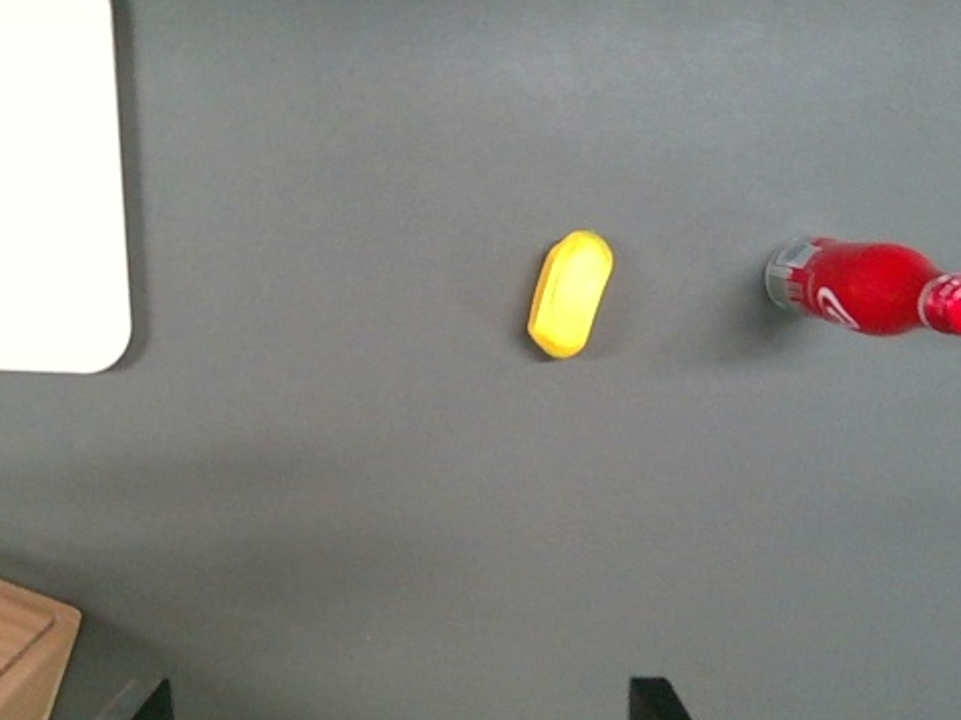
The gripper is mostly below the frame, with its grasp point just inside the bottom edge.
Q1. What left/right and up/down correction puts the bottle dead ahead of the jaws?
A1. right 24.1 cm; up 9.5 cm

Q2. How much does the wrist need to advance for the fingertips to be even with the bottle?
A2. 27.1 cm

